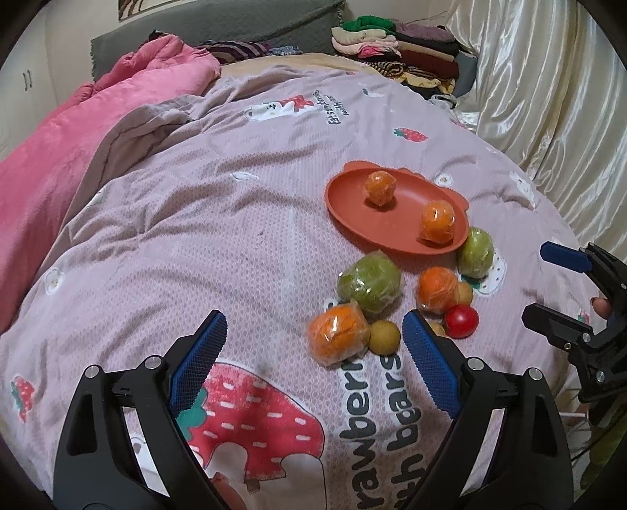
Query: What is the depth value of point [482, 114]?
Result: ~97 cm
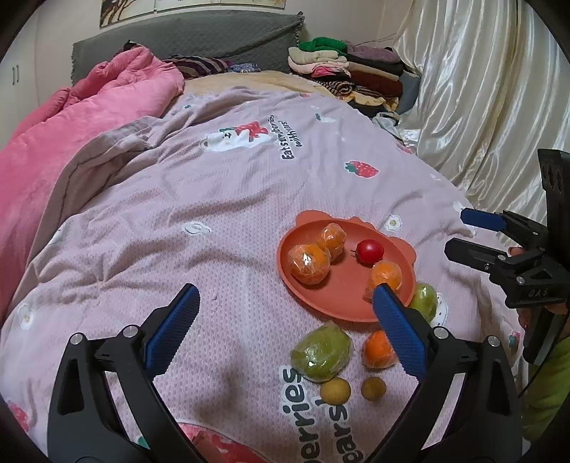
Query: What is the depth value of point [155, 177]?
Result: ~29 cm
